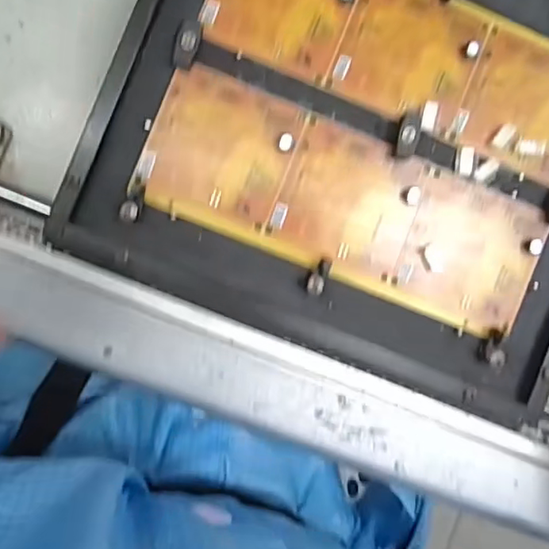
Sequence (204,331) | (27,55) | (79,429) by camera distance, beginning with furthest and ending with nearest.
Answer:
(27,55), (79,429), (204,331)

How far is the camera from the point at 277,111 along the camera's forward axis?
29.4 centimetres

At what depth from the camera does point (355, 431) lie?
0.990 feet

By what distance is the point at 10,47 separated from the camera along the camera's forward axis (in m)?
0.382

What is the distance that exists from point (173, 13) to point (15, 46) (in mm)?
161

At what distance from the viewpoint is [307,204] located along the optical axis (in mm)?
298

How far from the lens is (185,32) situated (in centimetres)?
27.6

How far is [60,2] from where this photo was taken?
1.266 feet

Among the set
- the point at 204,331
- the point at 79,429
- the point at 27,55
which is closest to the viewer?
the point at 204,331

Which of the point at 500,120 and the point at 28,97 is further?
the point at 28,97

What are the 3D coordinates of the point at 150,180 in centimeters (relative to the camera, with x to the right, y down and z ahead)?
(-6.3, -4.8, 29.1)

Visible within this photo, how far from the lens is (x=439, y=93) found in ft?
0.974

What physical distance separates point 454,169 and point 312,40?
101 mm

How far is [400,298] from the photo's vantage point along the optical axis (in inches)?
12.04

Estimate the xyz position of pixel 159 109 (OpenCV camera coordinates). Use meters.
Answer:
(-0.058, -0.084, 0.289)

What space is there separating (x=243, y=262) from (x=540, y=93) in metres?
0.182

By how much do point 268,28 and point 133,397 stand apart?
0.233 meters

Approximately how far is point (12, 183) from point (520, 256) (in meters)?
0.325

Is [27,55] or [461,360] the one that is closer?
[461,360]

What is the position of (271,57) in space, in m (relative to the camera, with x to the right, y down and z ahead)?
(-0.001, -0.112, 0.290)

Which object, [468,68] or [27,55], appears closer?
[468,68]

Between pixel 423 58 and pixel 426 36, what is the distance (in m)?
0.011

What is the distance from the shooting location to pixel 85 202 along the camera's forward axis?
284 millimetres
